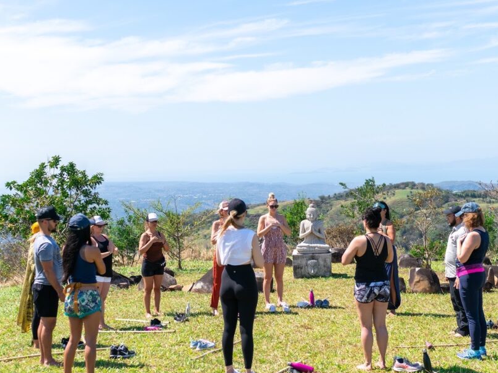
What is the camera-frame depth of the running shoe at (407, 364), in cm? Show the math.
Edge pixels: (393, 362), (422, 370)
Physical span parallel to the image plane ≈ 37.3 cm
Span in the image = √((422 − 393)² + (370 − 362)²) = 30 px
Focal length ≈ 540 px
Depth = focal length × physical span ÷ span in the image = 540 × 37.3 ÷ 30 = 671.4 cm
